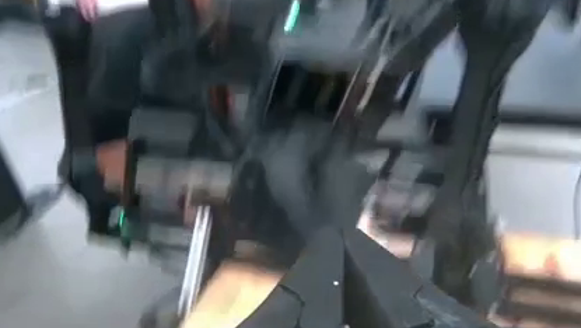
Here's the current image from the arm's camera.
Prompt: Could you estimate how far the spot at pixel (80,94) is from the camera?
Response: 0.73 m or so.

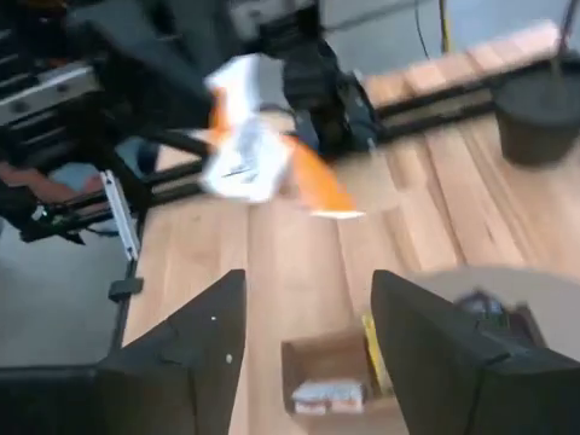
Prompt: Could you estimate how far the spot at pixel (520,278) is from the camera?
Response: 0.45 m or so.

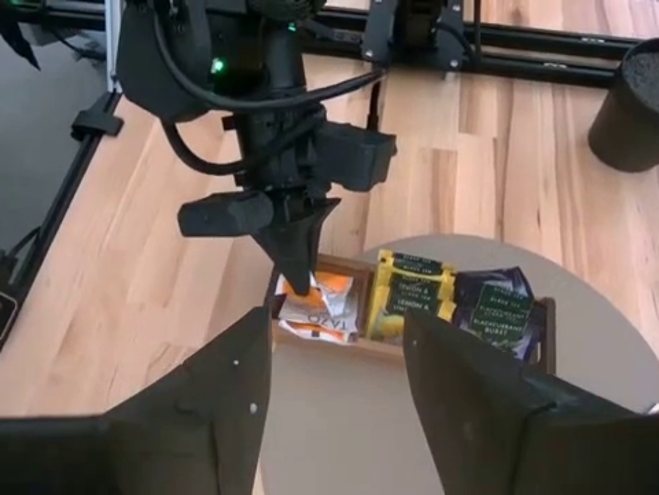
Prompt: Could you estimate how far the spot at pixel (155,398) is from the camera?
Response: 0.06 m or so.

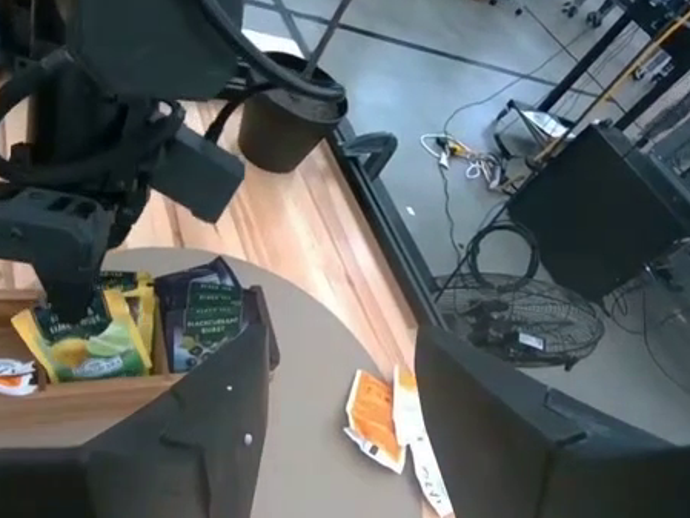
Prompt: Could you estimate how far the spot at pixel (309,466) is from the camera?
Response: 0.40 m or so.

